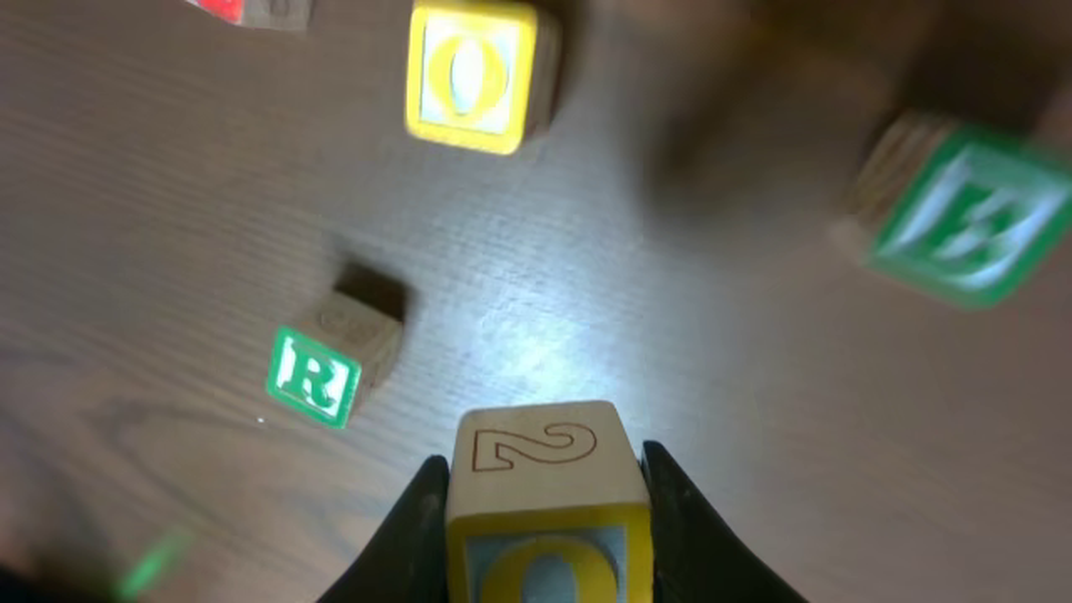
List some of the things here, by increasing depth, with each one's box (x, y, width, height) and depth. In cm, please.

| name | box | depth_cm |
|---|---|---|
| green letter block | [869, 127, 203, 180] | 11.1 |
| green letter block | [266, 293, 134, 136] | 17.1 |

